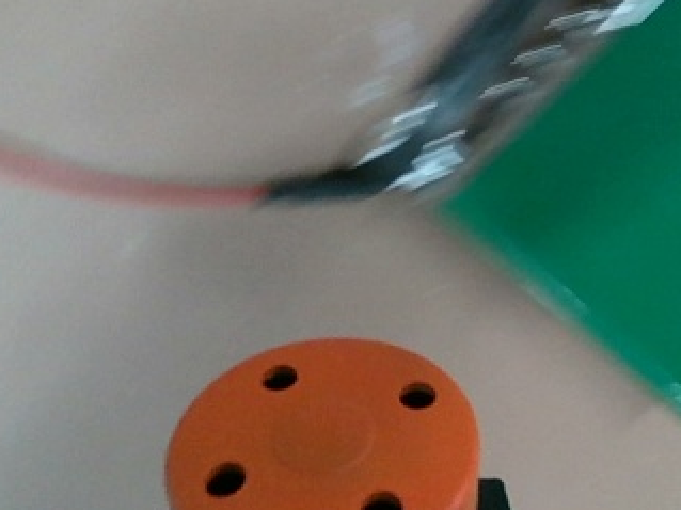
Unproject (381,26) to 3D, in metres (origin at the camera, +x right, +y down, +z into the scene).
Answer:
(0.015, -0.085, 0.303)

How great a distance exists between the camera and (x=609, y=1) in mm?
241

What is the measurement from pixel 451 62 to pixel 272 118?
0.085 m

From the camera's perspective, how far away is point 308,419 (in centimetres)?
12.3

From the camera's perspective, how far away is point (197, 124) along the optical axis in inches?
12.55

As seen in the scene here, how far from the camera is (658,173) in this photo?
0.255 m

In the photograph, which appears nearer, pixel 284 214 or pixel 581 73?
pixel 581 73

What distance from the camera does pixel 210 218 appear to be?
335 millimetres

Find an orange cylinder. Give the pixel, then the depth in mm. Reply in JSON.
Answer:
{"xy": [323, 508], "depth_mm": 111}

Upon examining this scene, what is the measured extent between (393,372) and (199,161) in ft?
0.698

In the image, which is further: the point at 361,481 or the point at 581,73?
the point at 581,73

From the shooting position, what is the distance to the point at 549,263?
0.888ft

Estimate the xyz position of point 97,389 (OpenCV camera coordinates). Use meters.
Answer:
(-0.105, 0.058, 0.369)

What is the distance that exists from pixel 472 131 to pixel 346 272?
10.9 centimetres

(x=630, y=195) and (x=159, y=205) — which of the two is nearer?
(x=630, y=195)

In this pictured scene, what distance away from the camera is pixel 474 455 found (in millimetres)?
117

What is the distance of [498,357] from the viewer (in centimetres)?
36.5

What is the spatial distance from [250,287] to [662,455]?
0.693ft
